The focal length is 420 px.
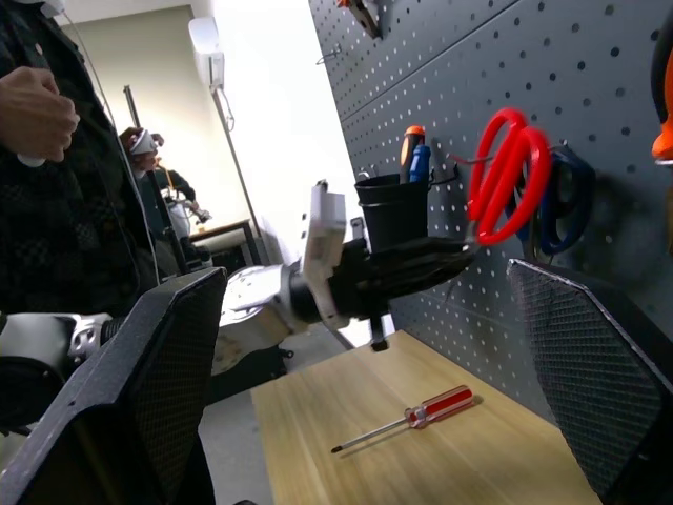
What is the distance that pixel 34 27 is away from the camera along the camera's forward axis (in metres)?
0.838

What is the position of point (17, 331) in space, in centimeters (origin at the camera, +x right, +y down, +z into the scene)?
(-24.2, 6.2, 31.8)

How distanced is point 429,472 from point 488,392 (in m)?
0.143

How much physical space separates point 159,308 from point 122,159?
95.3 centimetres

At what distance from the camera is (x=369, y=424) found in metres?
0.523

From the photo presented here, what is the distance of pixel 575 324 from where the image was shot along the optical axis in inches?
3.01

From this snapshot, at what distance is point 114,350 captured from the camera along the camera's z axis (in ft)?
0.212

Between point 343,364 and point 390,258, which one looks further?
point 343,364

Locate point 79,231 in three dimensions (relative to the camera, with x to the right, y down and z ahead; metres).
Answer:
(-0.498, -0.040, 0.821)

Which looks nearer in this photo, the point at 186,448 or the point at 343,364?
the point at 186,448

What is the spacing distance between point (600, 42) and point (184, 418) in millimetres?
314

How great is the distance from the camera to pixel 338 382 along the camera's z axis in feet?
2.146

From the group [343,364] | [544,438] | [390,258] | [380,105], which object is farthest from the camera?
[343,364]

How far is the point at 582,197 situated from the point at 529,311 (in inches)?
8.65

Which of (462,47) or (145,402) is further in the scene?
(462,47)

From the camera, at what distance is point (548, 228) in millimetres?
293

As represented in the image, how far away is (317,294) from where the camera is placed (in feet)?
1.077

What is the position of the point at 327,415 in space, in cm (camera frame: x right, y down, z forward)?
(-0.2, 22.7, 57.6)

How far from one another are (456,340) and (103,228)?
0.721m

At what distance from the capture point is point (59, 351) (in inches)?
12.72

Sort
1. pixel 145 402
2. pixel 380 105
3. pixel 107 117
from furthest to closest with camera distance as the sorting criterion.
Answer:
pixel 107 117 > pixel 380 105 > pixel 145 402

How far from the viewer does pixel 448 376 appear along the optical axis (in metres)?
0.570

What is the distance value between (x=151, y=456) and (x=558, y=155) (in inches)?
11.76
